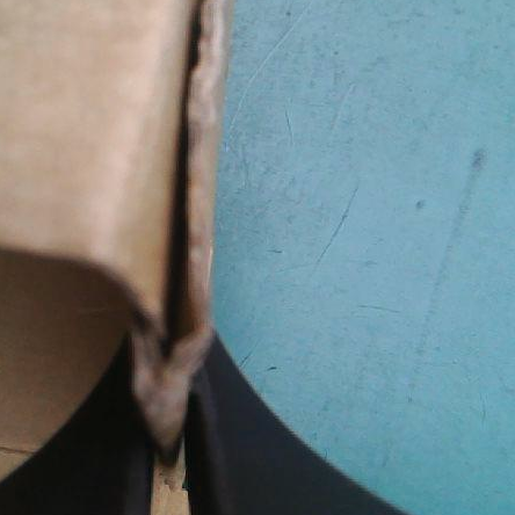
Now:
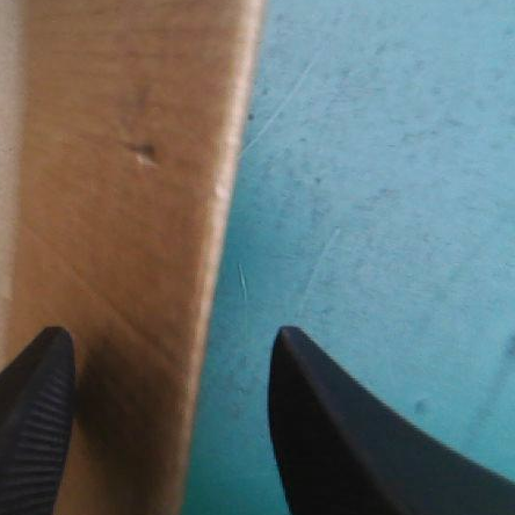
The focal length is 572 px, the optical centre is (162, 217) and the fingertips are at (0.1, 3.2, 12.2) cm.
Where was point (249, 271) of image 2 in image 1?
[294, 116]
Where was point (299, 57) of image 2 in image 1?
out of view
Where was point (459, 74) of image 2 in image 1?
out of view
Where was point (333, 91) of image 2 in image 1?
out of view
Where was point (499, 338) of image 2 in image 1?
[466, 154]
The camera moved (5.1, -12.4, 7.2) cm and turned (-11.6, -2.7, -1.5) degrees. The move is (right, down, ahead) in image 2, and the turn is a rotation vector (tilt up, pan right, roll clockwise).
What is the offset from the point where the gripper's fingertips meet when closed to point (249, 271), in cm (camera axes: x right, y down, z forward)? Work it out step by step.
Same point in image 1: (294, 116)
Lens distortion: small
With the camera's turn undone = (294, 116) rotated by (11.6, 2.7, 1.5) degrees = (336, -8)
Shift in y = -8 - 271 = -279 px
Pixels from centre = -8 - 217 = -225 px
Depth = (focal length * move down - pixels from centre * move ahead) / shift = (572 * (-12.4) - (-225) * 7.2) / (-279) = (-7092.8 - (-1620)) / (-279) = -5472.8 / (-279) = 19.6 cm
Right of the camera = (x - centre x) * depth / focal length = (249 - 162) * 19.6 / 572 = 3.0 cm
Down from the camera = (y - centre y) * depth / focal length = (271 - 217) * 19.6 / 572 = 1.9 cm
From the fingertips = (right, down, depth) - fingertips = (3.0, 1.9, 19.6) - (0.1, 3.2, 12.2) = (2.9, -1.3, 7.4) cm
Between the fingers? no
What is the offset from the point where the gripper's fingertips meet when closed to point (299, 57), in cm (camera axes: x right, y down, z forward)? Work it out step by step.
Same point in image 1: out of view, so can't triangulate
Depth ~ 18.6 cm
Right of the camera = (x - centre x) * depth / focal length = (299 - 162) * 18.6 / 572 = 4.5 cm
Down from the camera = (y - centre y) * depth / focal length = (57 - 217) * 18.6 / 572 = -5.2 cm
From the fingertips = (right, down, depth) - fingertips = (4.5, -5.2, 18.6) - (0.1, 3.2, 12.2) = (4.4, -8.4, 6.4) cm
Between the fingers? no
